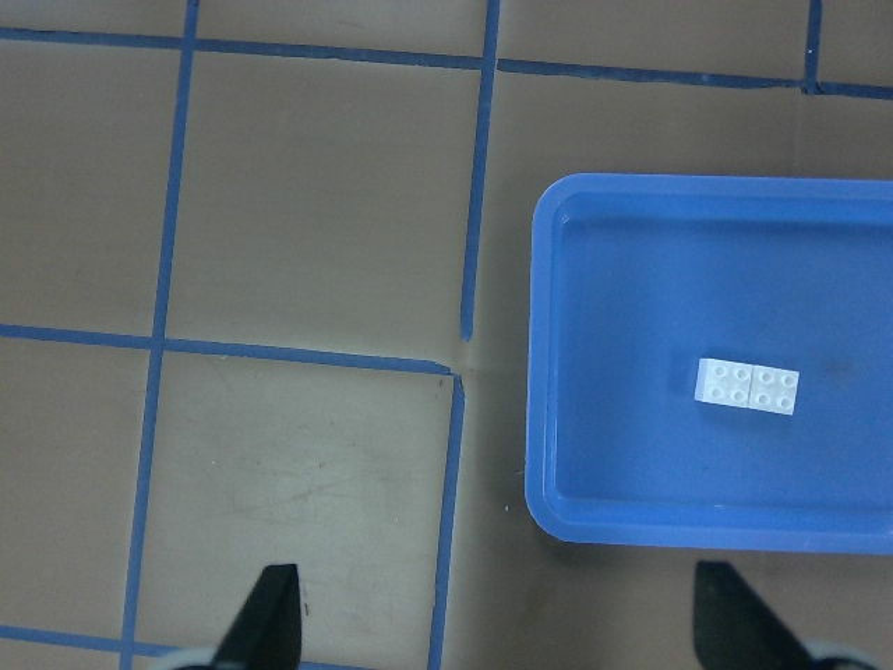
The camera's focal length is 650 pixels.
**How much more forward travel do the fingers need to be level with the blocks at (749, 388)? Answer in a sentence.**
For the fingertips to be even with the blocks at (749, 388), the arm must advance 0.313 metres.

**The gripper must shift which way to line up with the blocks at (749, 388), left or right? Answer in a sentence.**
To bring the tool in line with the blocks at (749, 388), nudge it right.

